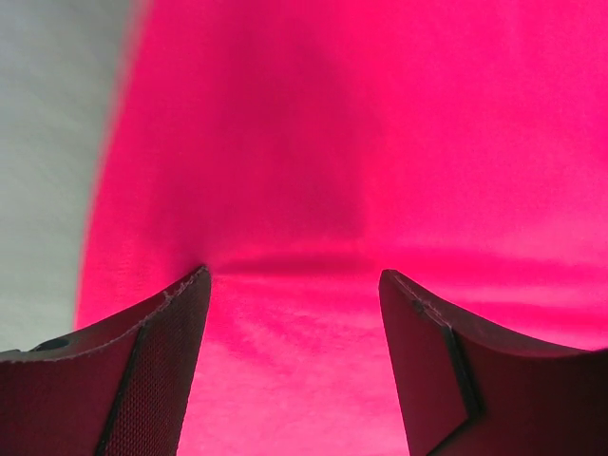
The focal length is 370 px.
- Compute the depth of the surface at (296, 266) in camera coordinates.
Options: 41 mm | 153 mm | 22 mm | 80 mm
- 153 mm
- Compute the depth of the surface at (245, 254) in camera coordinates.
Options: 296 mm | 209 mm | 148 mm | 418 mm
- 148 mm
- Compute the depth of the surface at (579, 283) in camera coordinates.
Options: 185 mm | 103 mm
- 185 mm
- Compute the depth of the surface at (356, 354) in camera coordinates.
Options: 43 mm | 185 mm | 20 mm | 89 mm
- 185 mm
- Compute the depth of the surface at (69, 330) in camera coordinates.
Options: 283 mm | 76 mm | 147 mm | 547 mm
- 147 mm
